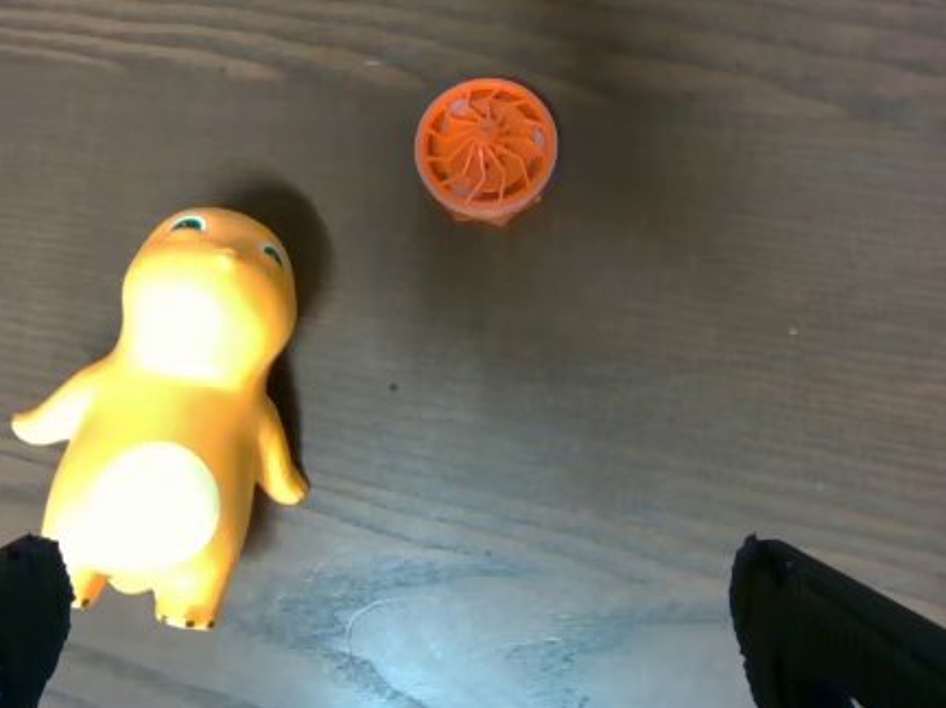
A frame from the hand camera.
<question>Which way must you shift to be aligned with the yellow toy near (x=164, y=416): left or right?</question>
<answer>Left, that's it.</answer>
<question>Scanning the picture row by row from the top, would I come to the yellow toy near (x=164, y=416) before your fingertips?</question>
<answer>Yes.</answer>
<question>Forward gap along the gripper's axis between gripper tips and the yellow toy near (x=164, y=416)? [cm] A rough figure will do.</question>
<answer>Roughly 12 cm ahead of the tips.</answer>
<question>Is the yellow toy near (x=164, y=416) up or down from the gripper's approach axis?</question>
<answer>Move the gripper down.</answer>
